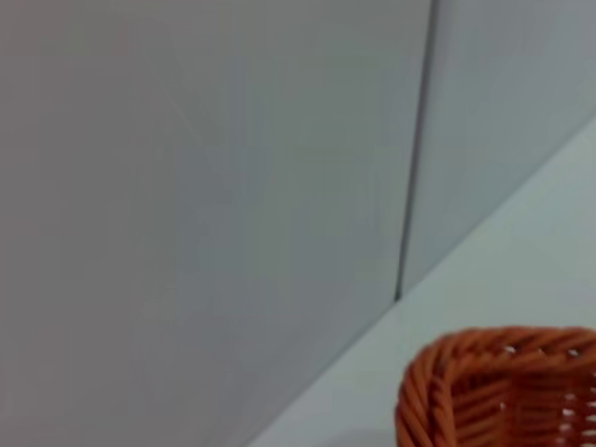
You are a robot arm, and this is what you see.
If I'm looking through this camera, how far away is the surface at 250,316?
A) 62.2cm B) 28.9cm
B) 28.9cm
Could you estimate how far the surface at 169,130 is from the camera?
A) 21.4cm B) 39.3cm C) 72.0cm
A) 21.4cm
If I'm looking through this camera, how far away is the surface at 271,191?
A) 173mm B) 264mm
B) 264mm
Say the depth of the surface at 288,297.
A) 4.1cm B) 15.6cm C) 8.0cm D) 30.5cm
D) 30.5cm
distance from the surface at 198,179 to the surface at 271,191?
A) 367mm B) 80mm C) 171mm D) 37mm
D) 37mm
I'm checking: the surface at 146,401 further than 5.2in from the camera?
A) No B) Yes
B) Yes
